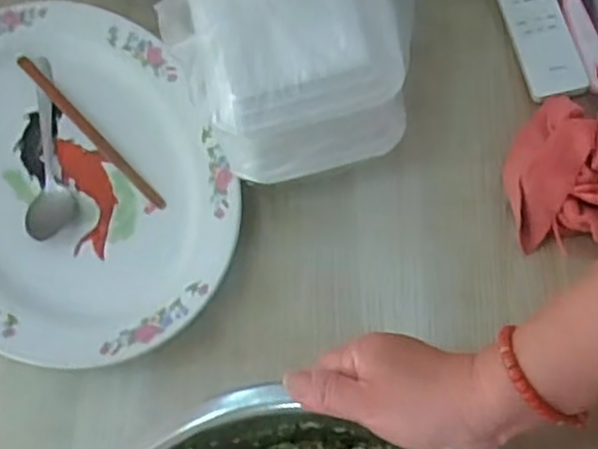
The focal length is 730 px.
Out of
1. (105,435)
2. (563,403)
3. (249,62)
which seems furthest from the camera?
(105,435)

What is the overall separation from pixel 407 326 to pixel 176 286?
0.183 m

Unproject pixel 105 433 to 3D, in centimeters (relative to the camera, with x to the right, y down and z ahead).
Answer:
(-13.6, 14.9, 55.2)

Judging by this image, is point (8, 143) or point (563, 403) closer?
point (563, 403)

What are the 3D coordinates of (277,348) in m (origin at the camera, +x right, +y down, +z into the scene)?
(-0.015, 0.095, 0.574)

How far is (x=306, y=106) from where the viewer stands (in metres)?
0.498

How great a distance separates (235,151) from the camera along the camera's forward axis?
53.3 centimetres

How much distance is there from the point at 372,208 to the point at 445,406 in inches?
9.04

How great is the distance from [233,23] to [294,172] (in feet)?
0.401

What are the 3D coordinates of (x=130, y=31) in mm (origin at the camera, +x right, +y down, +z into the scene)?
(-142, -167, 652)

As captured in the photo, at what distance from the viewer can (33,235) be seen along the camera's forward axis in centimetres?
60.6

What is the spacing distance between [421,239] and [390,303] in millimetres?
59

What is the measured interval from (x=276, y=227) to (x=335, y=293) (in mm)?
70

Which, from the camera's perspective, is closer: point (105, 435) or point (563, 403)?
point (563, 403)

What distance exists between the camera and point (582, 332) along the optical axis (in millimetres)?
351

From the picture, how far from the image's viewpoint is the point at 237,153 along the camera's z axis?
0.534 metres

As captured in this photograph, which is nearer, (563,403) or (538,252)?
(563,403)

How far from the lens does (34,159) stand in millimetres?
649

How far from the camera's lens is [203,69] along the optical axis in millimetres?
508

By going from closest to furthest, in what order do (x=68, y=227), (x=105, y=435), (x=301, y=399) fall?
(x=301, y=399) → (x=105, y=435) → (x=68, y=227)

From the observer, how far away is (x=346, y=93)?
0.501m

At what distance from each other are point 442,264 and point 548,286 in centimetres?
9.1

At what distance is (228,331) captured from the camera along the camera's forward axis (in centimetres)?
57.1
